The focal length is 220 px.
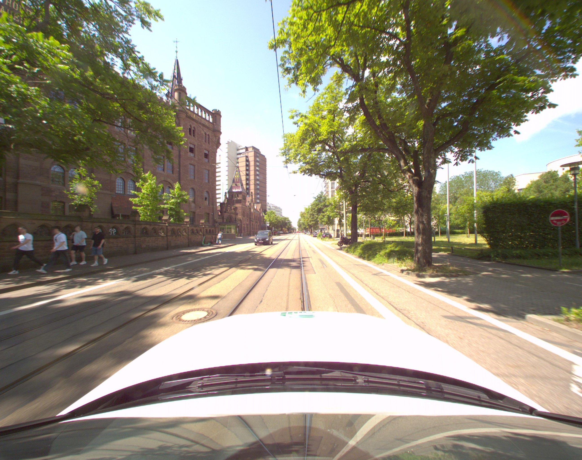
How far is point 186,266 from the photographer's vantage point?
10370 millimetres

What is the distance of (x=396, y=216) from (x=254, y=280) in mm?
20373

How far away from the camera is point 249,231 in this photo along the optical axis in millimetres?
66050

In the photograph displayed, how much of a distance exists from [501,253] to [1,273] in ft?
66.7

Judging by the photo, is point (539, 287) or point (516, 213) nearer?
point (539, 287)

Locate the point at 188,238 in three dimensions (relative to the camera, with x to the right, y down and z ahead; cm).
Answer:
(-1055, 94, 2151)

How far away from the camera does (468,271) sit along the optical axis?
7905mm

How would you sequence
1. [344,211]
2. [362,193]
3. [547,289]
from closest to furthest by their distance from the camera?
1. [547,289]
2. [362,193]
3. [344,211]

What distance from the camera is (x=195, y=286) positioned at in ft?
20.7

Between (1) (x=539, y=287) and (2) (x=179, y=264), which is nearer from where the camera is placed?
(1) (x=539, y=287)

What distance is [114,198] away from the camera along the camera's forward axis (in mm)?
25317

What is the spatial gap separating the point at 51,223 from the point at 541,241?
2287 cm

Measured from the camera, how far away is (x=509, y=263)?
30.8 feet

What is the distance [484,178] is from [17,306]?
61.1 metres

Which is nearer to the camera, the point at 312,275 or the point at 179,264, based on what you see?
the point at 312,275

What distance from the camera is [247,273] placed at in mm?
8223

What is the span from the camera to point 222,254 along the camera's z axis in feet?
52.7

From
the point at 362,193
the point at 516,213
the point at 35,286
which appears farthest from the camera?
the point at 362,193

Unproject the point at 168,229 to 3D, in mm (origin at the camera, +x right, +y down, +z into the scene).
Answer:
(-10561, 59, 18116)

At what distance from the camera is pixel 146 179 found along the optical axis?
16310 mm

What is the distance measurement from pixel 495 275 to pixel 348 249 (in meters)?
11.0

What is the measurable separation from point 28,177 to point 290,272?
26762 mm

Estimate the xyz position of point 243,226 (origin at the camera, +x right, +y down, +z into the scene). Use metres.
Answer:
(-13.95, -0.60, 58.29)
